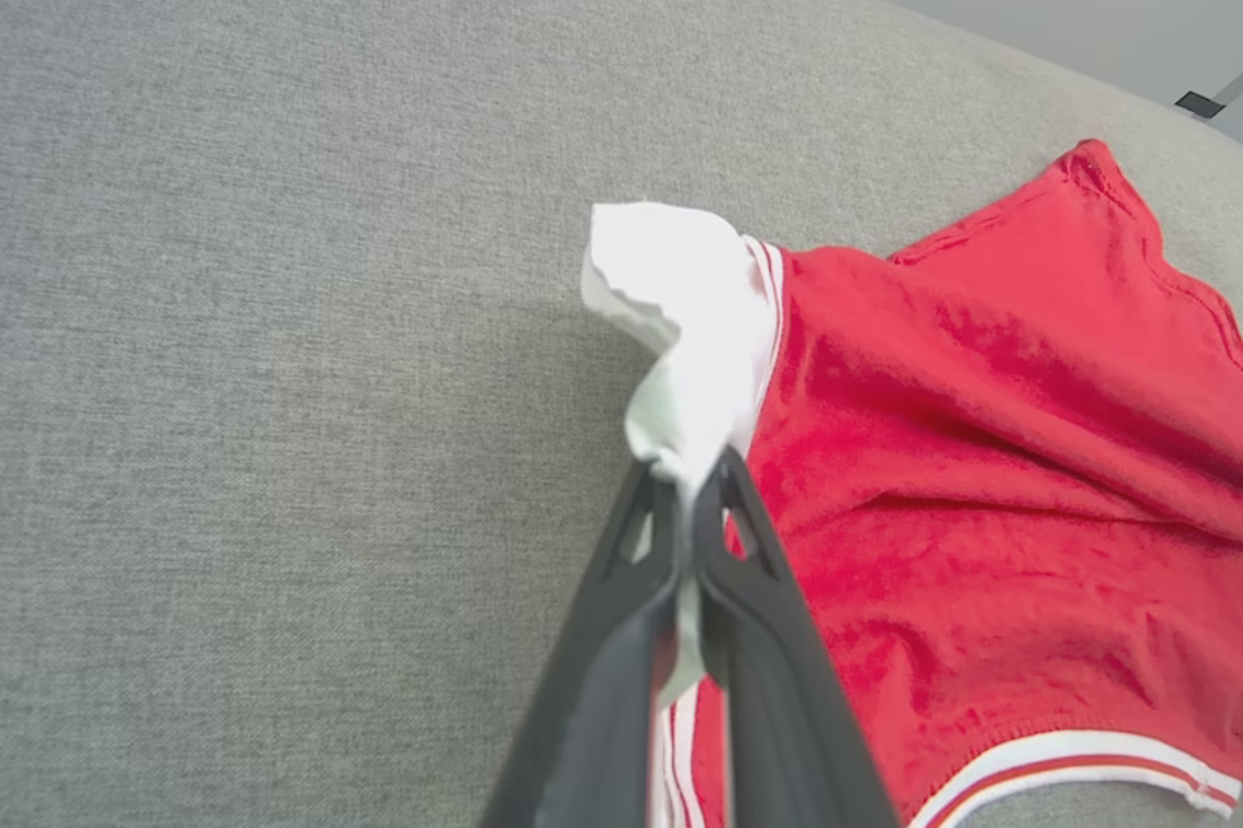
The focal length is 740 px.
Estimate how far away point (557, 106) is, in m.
0.264
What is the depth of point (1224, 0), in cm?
69.1
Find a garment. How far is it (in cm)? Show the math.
Pixel: (1113, 588)
Opposite edges: (976, 214), (1232, 808)
Size in the image = sqrt((1232 - 976)**2 + (808 - 214)**2) = 647 px
Actual size ~ 24.3 cm
Depth = focal length * actual size / size in the image = 740 * 24.3 / 647 = 27.8 cm
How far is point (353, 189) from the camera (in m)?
0.218
